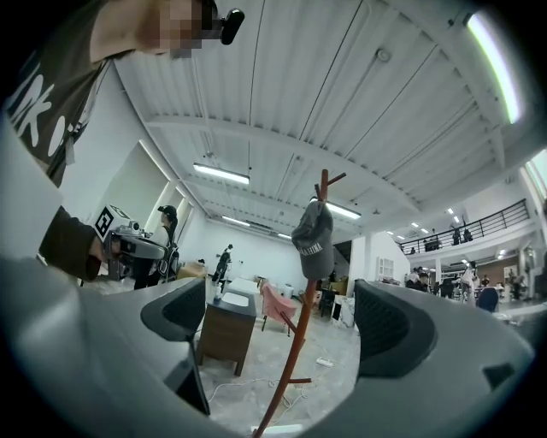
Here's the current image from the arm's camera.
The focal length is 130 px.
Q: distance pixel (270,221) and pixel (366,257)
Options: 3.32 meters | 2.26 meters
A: 3.32 meters
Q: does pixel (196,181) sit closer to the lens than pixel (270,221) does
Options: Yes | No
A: Yes
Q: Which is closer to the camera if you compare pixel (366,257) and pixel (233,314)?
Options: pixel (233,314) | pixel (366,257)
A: pixel (233,314)
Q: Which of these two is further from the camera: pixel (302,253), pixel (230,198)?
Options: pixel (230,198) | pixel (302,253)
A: pixel (230,198)
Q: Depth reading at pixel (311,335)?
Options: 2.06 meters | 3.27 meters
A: 2.06 meters
